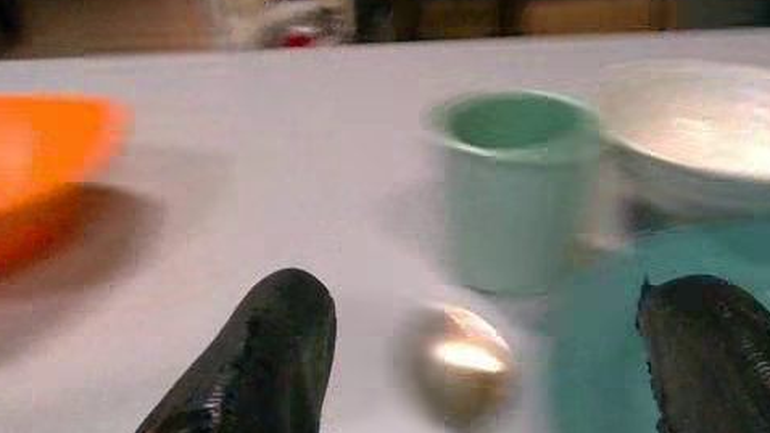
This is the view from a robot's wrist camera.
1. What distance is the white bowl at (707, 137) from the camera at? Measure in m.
0.401 m
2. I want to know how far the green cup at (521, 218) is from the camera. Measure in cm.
29.7 cm
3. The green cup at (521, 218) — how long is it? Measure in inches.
4.0 in
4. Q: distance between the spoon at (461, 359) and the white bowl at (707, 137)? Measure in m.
0.230 m
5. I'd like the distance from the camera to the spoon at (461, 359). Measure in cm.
27.9 cm
